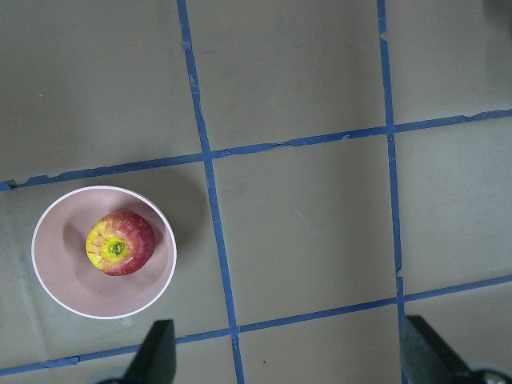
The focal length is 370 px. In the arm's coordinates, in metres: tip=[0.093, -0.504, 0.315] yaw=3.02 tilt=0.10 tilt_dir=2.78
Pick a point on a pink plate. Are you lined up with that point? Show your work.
Pink plate: at (91, 294)
Spot straight below the gripper: (243, 209)
Error right in the picture: about -0.180 m
Error up in the picture: about -0.090 m
Picture right, in the arm's axes = (cos(yaw), sin(yaw)) = (cos(3.02), sin(3.02)) = (-0.993, 0.121)
Picture up, in the arm's axes = (-sin(yaw), cos(yaw)) = (-0.121, -0.993)
Move = error right * picture right + error up * picture up = -0.180 * (-0.993, 0.121) + (-0.090) * (-0.121, -0.993) = (0.190, 0.068) m
New position = tip + move = (0.093, -0.504) + (0.190, 0.068) = (0.283, -0.436) m
Length of the move = sqrt(0.190^2 + 0.068^2) = 0.202 m
Lined up (within 0.02 m)? 0.202 >= 0.02, so no
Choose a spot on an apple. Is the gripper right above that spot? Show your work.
Apple: at (120, 243)
Spot straight below the gripper: (243, 209)
Error right in the picture: about -0.138 m
Error up in the picture: about -0.025 m
Picture right, in the arm's axes = (cos(yaw), sin(yaw)) = (cos(3.02), sin(3.02)) = (-0.993, 0.121)
Picture up, in the arm's axes = (-sin(yaw), cos(yaw)) = (-0.121, -0.993)
Move = error right * picture right + error up * picture up = -0.138 * (-0.993, 0.121) + (-0.025) * (-0.121, -0.993) = (0.140, 0.008) m
New position = tip + move = (0.093, -0.504) + (0.140, 0.008) = (0.233, -0.496) m
Length of the move = sqrt(0.140^2 + 0.008^2) = 0.140 m
Lined up (within 0.02 m)? 0.140 >= 0.02, so no
